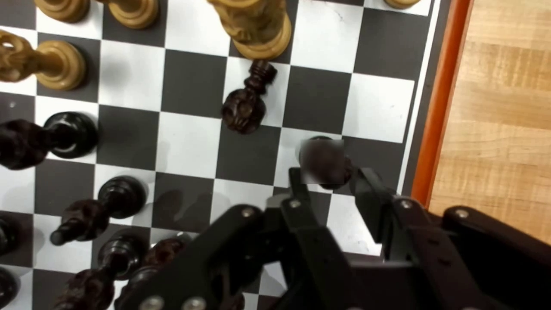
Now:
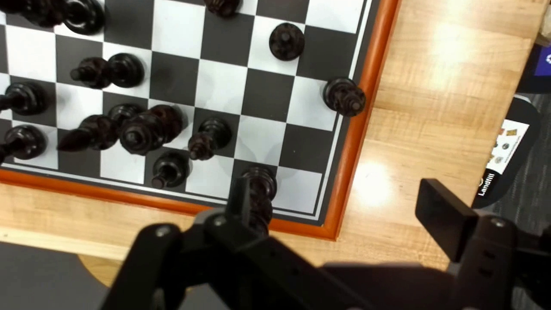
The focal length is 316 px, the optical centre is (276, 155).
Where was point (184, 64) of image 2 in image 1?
[195, 186]
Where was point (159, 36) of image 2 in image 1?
[165, 154]
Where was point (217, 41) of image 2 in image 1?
[236, 158]
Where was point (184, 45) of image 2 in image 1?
[195, 165]
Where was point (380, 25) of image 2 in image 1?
[429, 132]
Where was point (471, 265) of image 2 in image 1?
on the gripper
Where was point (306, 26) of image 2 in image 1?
[343, 137]
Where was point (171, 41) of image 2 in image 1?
[179, 160]
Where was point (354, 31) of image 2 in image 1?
[400, 140]
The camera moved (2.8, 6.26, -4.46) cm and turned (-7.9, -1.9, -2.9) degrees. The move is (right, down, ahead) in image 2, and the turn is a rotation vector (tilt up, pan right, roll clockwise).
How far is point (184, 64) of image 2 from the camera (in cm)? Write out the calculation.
In image 1: (195, 186)
Lens distortion: small
Without the rotation = (195, 186) rotated by (7.9, 1.9, 2.9) degrees = (206, 138)
Parallax in y = 138 − 64 = 74 px
Pixels from centre = 138 − 155 = -17 px
Depth = (focal length × move down − pixels from centre × move ahead) / parallax = (316 × 6.26 − (-17) × (-4.46)) / 74 = (1978.16 − 75.82) / 74 = 1902.34 / 74 = 25.7 cm
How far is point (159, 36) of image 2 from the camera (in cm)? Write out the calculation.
In image 1: (165, 154)
Lens distortion: small
Without the rotation = (165, 154) rotated by (7.9, 1.9, 2.9) degrees = (177, 105)
Parallax in y = 105 − 36 = 69 px
Pixels from centre = 105 − 155 = -50 px
Depth = (focal length × move down − pixels from centre × move ahead) / parallax = (316 × 6.26 − (-50) × (-4.46)) / 69 = (1978.16 − 223) / 69 = 1755.16 / 69 = 25.4 cm
